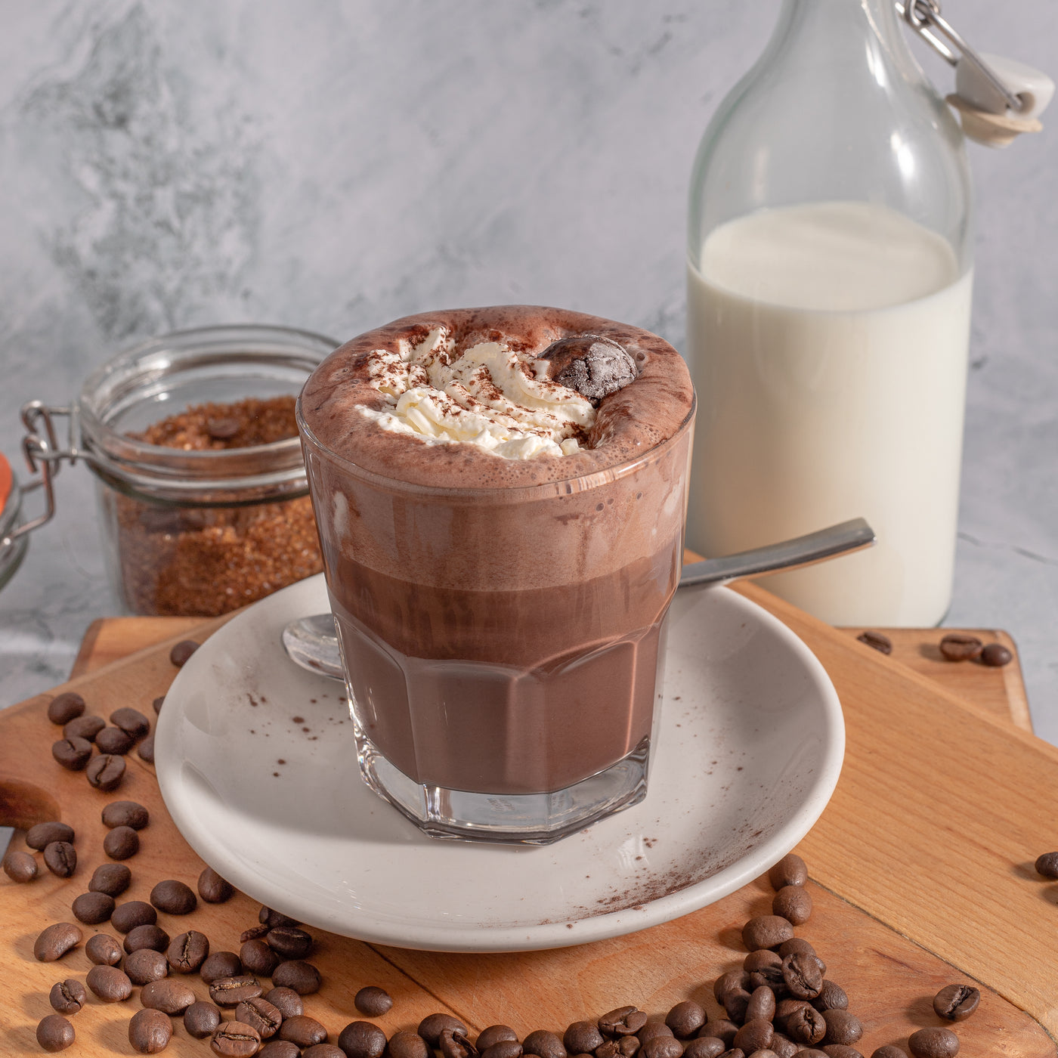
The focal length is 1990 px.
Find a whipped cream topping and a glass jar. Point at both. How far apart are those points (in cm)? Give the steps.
Whipped cream topping: at (476, 398), depth ≈ 42.1 cm
Glass jar: at (197, 467), depth ≈ 56.3 cm
Difference in the image plane ≈ 8.3 cm
Depth difference = 56.3 - 42.1 = 14.2 cm
Total distance = √(difference in the image plane² + depth difference²) = √(8.3² + 14.2²) = 16.4 cm
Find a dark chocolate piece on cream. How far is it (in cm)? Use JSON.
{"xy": [590, 365], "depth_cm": 42.2}
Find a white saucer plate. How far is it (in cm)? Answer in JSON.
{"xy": [473, 893], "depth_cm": 42.9}
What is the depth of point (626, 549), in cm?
41.5
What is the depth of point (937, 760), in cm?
47.0
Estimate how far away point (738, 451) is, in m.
0.571
